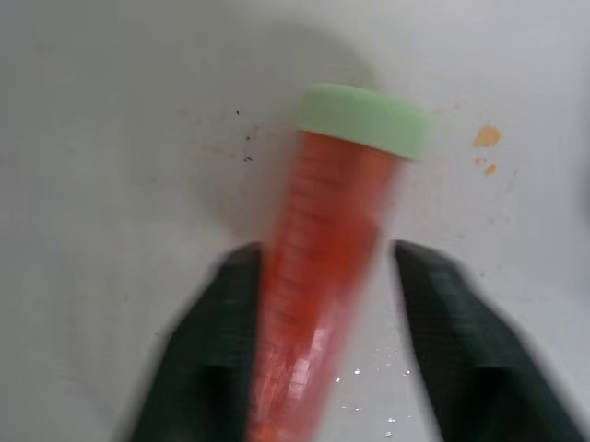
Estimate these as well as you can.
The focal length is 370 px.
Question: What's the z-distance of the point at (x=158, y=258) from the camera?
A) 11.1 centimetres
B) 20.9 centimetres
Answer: A

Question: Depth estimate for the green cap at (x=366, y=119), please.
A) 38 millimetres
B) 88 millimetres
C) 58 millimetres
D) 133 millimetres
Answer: B

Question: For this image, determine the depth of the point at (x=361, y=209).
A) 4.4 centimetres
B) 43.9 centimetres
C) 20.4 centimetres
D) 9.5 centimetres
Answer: D

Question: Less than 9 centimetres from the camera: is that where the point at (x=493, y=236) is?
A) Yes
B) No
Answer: B

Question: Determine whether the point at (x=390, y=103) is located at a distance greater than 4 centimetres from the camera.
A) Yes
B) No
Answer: A

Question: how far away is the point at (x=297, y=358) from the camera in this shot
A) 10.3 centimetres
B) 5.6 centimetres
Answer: A

